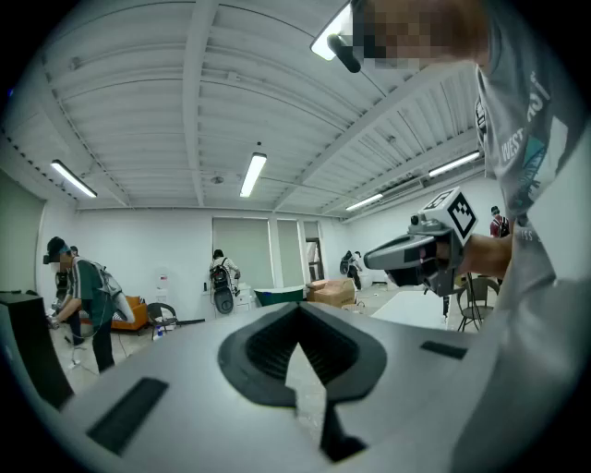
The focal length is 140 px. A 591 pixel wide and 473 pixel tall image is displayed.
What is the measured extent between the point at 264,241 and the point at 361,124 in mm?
3375

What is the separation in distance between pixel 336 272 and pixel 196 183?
4.701 m

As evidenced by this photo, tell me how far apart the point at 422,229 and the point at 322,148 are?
2.243 m

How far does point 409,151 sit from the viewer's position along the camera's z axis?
192.4 centimetres

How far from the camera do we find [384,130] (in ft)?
5.069

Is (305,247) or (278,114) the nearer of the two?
(278,114)

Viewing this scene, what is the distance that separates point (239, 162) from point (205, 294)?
2.510 metres

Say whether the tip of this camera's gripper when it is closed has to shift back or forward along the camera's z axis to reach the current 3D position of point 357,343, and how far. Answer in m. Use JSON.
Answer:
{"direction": "back", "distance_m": 0.056}

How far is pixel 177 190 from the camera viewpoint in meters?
2.323

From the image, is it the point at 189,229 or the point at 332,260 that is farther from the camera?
the point at 332,260

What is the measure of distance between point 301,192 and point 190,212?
2.795m

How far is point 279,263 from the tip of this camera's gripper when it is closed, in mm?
3800

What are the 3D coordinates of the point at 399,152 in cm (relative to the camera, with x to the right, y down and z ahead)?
(192.0, -154.2, 200.1)

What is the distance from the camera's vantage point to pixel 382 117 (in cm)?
114.1

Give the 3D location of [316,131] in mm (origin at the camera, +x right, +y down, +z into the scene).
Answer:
(274, -1409, 1610)

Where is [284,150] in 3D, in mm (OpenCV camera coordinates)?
(-169, -1302, 1910)

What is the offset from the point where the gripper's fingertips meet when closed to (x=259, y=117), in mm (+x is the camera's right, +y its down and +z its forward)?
(-436, -1424, 1187)

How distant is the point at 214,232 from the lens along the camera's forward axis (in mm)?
3215

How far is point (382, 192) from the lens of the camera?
3.232 m

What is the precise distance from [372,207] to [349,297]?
3.163 meters

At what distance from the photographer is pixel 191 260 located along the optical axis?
8.908ft

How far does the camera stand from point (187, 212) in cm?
286.2

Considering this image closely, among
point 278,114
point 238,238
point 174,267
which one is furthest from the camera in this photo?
point 238,238

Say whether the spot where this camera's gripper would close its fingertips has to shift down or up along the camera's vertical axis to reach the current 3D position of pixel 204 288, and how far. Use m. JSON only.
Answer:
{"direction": "down", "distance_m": 1.093}

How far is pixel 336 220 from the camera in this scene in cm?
527.3

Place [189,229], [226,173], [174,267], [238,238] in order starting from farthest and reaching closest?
[238,238] → [189,229] → [174,267] → [226,173]

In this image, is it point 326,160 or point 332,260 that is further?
point 332,260
